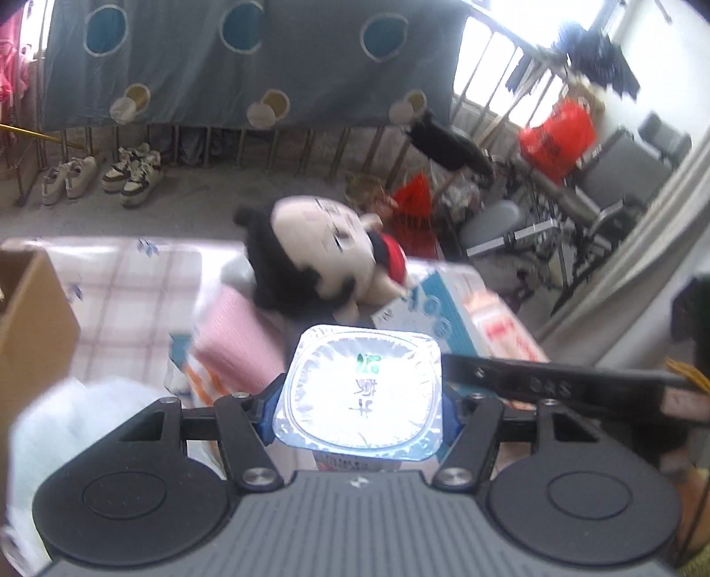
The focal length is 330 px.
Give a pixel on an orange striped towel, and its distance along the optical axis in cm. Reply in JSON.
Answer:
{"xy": [200, 382], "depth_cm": 24.0}

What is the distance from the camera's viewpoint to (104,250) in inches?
13.09

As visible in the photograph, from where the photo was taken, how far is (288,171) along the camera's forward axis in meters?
1.395

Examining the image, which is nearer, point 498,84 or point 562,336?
point 562,336

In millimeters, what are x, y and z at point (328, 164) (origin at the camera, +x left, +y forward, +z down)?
(142, 1427, -630)

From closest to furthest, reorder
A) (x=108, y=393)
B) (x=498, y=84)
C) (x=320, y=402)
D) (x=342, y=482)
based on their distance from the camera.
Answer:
(x=342, y=482), (x=320, y=402), (x=108, y=393), (x=498, y=84)

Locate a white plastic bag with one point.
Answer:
(80,426)

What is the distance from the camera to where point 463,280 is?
1.700 ft

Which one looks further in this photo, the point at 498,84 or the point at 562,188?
the point at 498,84

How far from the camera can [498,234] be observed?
2.910ft

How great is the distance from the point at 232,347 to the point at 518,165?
1253 millimetres

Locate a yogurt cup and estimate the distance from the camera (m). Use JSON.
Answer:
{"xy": [360, 382], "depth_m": 0.118}

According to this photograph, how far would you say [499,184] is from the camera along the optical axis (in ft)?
4.015

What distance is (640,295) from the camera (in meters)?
0.727

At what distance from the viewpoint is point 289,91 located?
1066 mm

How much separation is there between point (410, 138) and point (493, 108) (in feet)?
2.409

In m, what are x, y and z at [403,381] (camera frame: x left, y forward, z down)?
(-0.016, 0.117, 0.029)

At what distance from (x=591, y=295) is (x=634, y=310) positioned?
166mm

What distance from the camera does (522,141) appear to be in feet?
3.446

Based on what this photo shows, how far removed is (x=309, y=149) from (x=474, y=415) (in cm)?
145.0
